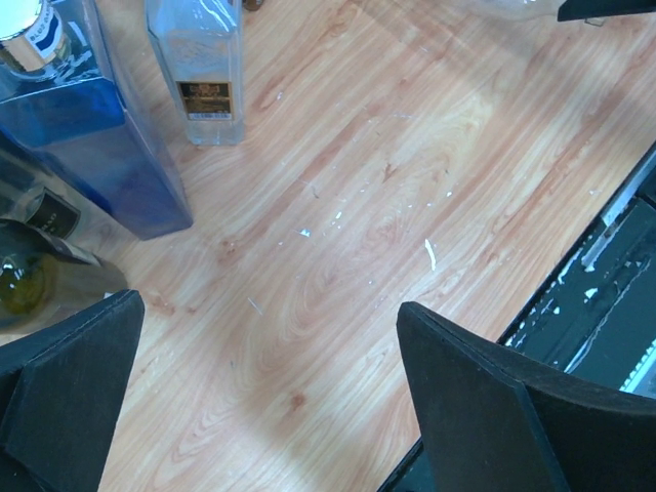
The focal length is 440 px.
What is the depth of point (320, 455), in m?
0.438
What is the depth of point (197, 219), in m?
0.474
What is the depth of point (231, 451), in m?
0.436
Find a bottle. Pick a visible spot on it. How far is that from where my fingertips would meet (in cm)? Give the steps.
Where the fingertips would meet: pixel (268, 305), depth ~ 14.9 cm
Bottle: pixel (194, 26), depth ~ 29.6 cm
Forward = object depth - fingertip depth = 29.6 - 14.9 = 14.7 cm
Right of the fingertips ~ -5.0 cm
Down from the fingertips ~ -17.0 cm
Straight-line distance = sqrt(forward**2 + right**2 + down**2) = sqrt(14.7**2 + (-5.0)**2 + (-17.0)**2) = 23.0 cm
